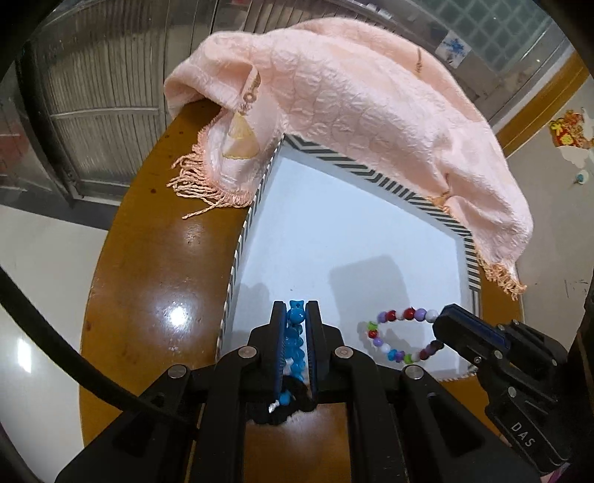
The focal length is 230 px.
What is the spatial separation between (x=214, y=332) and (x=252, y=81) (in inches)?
8.75

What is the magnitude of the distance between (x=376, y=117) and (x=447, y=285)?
250mm

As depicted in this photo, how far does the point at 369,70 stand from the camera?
8.13 inches

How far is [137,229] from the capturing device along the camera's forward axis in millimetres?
178

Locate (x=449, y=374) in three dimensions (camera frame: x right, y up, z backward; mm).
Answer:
(209, -173, -228)

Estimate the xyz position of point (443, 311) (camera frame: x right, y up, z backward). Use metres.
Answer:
(0.092, -0.040, -0.120)

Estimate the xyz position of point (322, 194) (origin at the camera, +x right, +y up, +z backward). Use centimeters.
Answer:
(2.7, 6.1, -25.1)

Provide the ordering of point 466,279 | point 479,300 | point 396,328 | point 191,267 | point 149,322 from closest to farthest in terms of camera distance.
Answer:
point 149,322 → point 191,267 → point 396,328 → point 479,300 → point 466,279

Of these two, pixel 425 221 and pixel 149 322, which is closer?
pixel 149 322

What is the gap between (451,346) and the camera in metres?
0.109

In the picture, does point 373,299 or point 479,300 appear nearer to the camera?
point 373,299

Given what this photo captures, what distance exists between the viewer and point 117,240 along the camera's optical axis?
0.545 feet

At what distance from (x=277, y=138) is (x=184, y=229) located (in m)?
0.132

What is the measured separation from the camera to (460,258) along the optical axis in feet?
0.993

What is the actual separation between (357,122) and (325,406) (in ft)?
0.991

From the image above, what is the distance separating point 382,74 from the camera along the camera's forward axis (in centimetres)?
21.6

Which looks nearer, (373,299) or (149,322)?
(149,322)

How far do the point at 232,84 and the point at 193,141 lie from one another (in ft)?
0.303

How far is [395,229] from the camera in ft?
0.901

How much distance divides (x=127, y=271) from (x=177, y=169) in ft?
0.394

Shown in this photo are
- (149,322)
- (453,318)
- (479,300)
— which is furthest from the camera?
(479,300)

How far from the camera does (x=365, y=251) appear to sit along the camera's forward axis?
0.803 feet

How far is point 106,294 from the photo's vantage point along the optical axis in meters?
0.146
